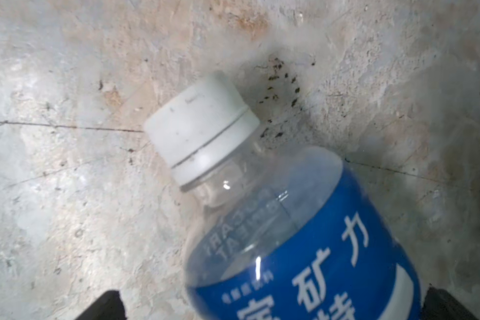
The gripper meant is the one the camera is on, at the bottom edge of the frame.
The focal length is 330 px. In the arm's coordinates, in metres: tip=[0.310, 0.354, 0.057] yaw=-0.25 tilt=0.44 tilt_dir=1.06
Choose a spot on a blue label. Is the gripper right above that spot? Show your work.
Blue label: at (297, 269)
Spot straight below the gripper: (266, 310)
Error right in the image ≈ 0.005 m
Error up in the image ≈ 0.019 m
Image right, in the arm's axes = (cos(yaw), sin(yaw)) = (cos(-0.25), sin(-0.25)) = (0.969, -0.247)
Image up, in the arm's axes = (-sin(yaw), cos(yaw)) = (0.247, 0.969)
Move = error right · image right + error up · image up = 0.005 · (0.969, -0.247) + 0.019 · (0.247, 0.969) = (0.010, 0.017) m
Goal = tip + move = (0.310, 0.354) + (0.010, 0.017) = (0.320, 0.371) m
Length of the move = √(0.010² + 0.017²) = 0.01972 m
Lined up (within 0.02 m)? 0.01972 < 0.02, so yes
